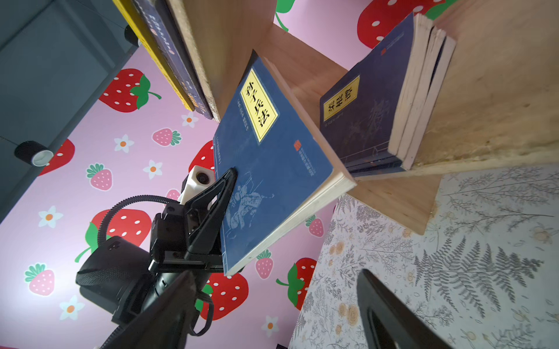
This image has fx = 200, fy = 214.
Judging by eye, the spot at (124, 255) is 9.2 in from the camera.
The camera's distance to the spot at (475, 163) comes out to 4.8 in.
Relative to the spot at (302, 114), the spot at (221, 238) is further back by 1.7 in.
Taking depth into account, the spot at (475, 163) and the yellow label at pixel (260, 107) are 6.6 in apart.
